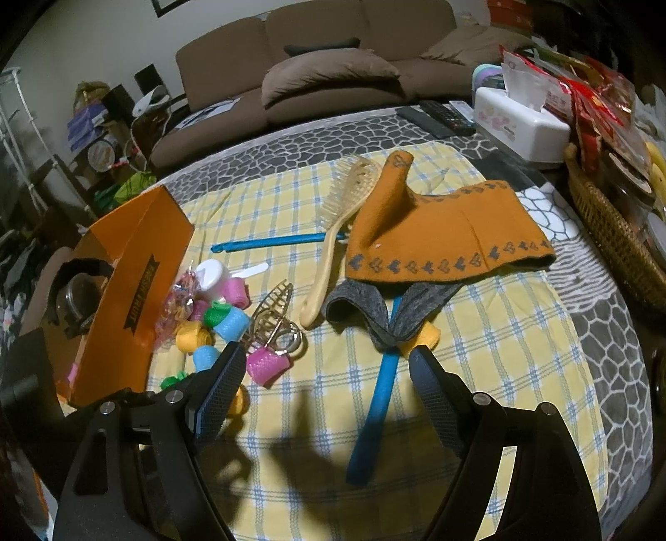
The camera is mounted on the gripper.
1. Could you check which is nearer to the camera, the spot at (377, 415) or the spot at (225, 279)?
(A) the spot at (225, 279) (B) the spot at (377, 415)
B
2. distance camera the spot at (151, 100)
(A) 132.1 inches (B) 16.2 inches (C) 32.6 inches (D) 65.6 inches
C
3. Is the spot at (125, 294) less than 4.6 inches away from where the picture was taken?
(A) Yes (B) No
B
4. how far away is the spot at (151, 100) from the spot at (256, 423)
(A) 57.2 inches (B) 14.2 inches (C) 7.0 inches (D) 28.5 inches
A
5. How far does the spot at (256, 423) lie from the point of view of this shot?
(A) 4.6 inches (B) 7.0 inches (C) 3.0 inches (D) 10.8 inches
B
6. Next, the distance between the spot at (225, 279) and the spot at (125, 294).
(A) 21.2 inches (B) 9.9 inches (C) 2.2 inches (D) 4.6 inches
D
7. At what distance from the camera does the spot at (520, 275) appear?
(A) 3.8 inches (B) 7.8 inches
B
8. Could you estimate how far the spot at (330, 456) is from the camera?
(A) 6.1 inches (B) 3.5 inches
A
